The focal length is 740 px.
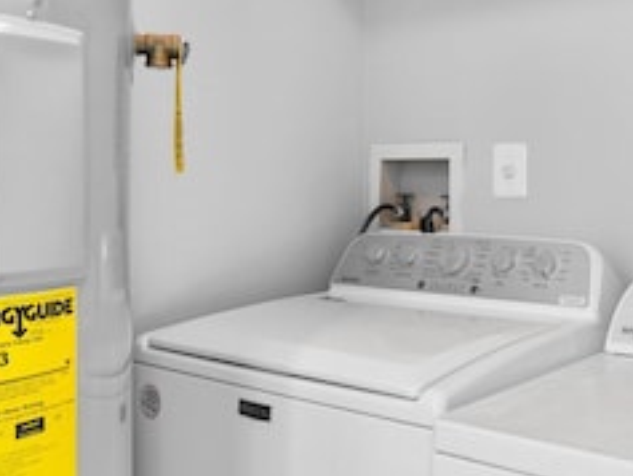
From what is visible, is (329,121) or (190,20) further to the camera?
(329,121)

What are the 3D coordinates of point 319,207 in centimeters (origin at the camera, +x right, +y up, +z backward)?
(2, 8, -189)

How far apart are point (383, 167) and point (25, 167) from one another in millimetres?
1291

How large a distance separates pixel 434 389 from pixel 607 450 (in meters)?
0.25

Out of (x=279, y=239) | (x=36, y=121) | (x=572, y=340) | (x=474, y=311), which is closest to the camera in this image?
(x=36, y=121)

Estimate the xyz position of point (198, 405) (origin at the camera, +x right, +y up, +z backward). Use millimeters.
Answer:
(-173, -258, -1225)

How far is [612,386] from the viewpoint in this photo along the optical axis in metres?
1.06

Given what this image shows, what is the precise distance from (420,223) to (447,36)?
0.48 meters

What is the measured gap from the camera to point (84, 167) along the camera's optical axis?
0.85m

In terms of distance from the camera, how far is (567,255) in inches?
54.9

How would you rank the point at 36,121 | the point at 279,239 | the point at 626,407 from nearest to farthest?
the point at 36,121, the point at 626,407, the point at 279,239

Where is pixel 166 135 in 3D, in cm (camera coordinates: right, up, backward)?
(-29, 21, -157)

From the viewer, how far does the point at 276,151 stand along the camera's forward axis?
179 cm

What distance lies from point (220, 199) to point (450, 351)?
744mm

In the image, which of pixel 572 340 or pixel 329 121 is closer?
pixel 572 340

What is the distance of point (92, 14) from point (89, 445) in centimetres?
48

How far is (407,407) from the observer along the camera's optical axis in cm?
95

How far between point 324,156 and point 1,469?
124 cm

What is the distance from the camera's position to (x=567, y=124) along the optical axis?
1.61 meters

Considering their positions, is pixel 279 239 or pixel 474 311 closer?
pixel 474 311

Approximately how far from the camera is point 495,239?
5.01 ft

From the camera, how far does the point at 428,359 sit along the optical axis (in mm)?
1066

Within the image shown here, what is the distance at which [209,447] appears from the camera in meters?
1.20
